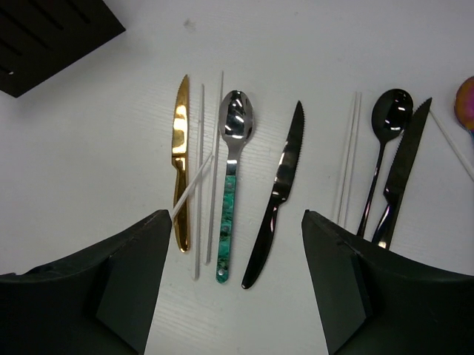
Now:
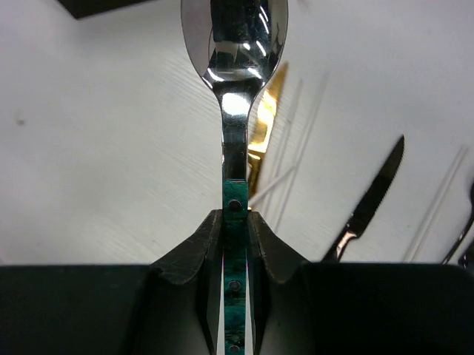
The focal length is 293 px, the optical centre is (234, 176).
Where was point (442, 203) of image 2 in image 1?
[352, 146]
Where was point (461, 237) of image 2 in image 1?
[376, 173]
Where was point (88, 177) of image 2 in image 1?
[46, 220]
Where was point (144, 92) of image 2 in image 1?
[79, 136]
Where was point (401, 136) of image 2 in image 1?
[298, 103]
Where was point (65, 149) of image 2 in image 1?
[24, 202]
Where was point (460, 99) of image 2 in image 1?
[339, 56]
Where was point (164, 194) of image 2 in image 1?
[111, 215]
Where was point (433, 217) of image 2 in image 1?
[349, 162]
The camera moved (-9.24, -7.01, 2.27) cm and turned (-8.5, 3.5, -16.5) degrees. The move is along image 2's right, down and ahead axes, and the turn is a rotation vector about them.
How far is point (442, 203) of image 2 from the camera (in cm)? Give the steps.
In image 1: (352, 146)
Lens distortion: small
Without the rotation = (352, 146) rotated by (8.5, -3.5, 16.5) degrees = (344, 135)
Parallax in x = 344 − 442 = -98 px
Pixels from centre = 344 − 234 = 110 px
Depth = (focal length × move right − pixels from centre × move ahead) ÷ parallax = (293 × (-9.24) − 110 × 2.27) ÷ (-98) = (-2707.32 − 249.7) ÷ (-98) = -2957.02 ÷ (-98) = 30.2 cm
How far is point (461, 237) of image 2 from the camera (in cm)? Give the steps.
In image 1: (376, 173)
Lens distortion: small
Without the rotation = (376, 173) rotated by (8.5, -3.5, 16.5) degrees = (356, 168)
Parallax in x = 356 − 461 = -105 px
Pixels from centre = 356 − 234 = 122 px
Depth = (focal length × move right − pixels from centre × move ahead) ÷ parallax = (293 × (-9.24) − 122 × 2.27) ÷ (-105) = (-2707.32 − 276.94) ÷ (-105) = -2984.26 ÷ (-105) = 28.4 cm
